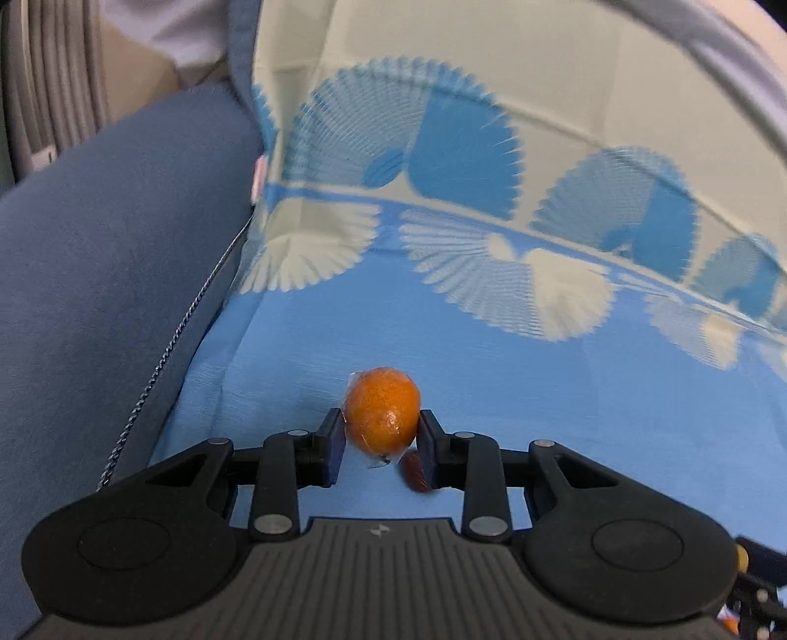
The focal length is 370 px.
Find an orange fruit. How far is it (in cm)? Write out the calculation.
Location: (383, 400)
Edge pixels: (374, 455), (388, 368)
Size in pixels = √((388 - 374)² + (455 - 368)²) = 88 px
Physical size ≈ 3.7 cm
Depth = focal length · physical size / size in pixels = 370 · 3.7 / 88 = 15.6 cm
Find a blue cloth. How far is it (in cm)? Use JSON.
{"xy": [113, 239], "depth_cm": 18.2}
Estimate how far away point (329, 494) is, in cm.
22.9
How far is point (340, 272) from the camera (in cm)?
38.1
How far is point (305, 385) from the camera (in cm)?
28.4
